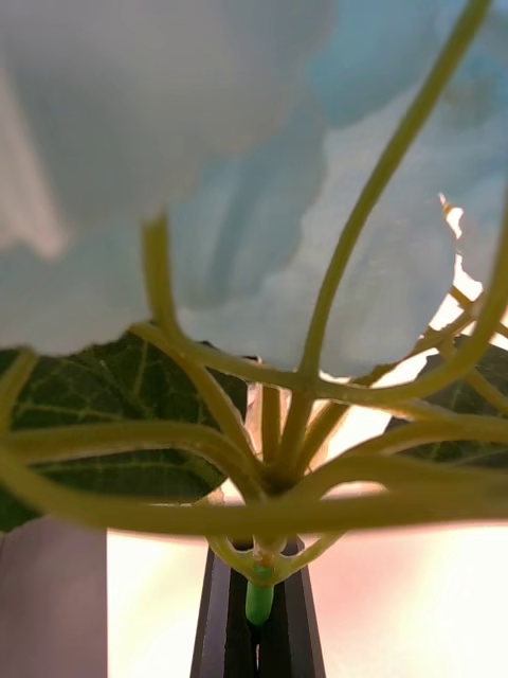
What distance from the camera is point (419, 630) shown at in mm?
317

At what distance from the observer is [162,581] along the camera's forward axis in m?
0.497

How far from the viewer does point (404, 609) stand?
1.086 ft

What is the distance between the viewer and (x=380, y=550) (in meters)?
0.368

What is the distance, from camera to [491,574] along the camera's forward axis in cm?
31.1

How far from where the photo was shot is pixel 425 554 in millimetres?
345

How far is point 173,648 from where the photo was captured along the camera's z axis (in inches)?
17.15

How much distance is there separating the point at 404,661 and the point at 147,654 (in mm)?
286

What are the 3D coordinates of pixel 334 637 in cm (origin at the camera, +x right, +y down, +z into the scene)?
(7.3, 25.2, 34.9)

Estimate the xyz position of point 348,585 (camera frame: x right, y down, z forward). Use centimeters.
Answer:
(8.9, 21.8, 36.7)

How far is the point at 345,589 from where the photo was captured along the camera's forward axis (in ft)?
1.205

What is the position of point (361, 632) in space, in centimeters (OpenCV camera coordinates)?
(9.3, 24.2, 34.0)

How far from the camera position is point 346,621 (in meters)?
0.351
